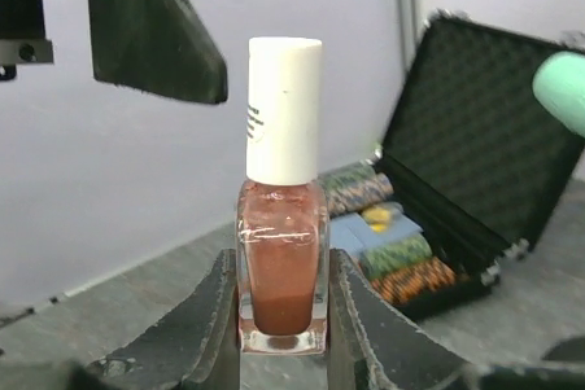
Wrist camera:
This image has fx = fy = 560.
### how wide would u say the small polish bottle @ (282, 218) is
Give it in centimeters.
1.8 centimeters.

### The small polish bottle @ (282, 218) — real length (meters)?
0.067 meters.

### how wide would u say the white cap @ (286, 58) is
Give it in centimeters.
1.5 centimeters.

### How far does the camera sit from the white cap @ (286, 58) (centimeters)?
11.2 centimeters.

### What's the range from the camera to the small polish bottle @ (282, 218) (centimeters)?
11.7 centimeters.

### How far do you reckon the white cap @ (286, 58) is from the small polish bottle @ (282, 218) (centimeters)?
3.2 centimeters.

